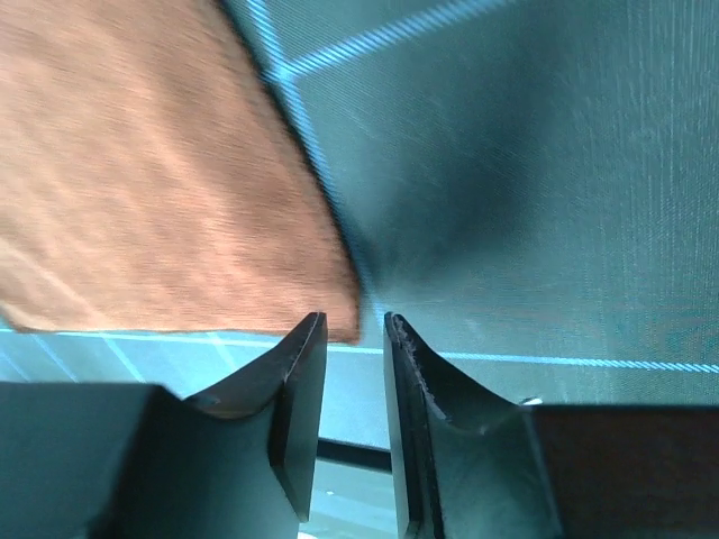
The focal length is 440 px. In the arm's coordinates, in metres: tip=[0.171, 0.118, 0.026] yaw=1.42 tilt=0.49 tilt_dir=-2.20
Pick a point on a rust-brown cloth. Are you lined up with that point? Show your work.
Rust-brown cloth: pixel (163, 207)
Spot straight below the gripper: (372, 294)
Error right in the image ≈ -0.089 m
Error up in the image ≈ 0.018 m
Image right, in the arm's axes = (cos(yaw), sin(yaw)) = (cos(1.42), sin(1.42)) = (0.150, 0.989)
Image up, in the arm's axes = (-sin(yaw), cos(yaw)) = (-0.989, 0.150)
Move = error right · image right + error up · image up = -0.089 · (0.150, 0.989) + 0.018 · (-0.989, 0.150) = (-0.031, -0.085) m
Goal = tip + move = (0.171, 0.118) + (-0.031, -0.085) = (0.140, 0.033) m
Length of the move = √((-0.031)² + (-0.085)²) = 0.090 m
Lined up (within 0.02 m)? 0.090 ≥ 0.02, so no
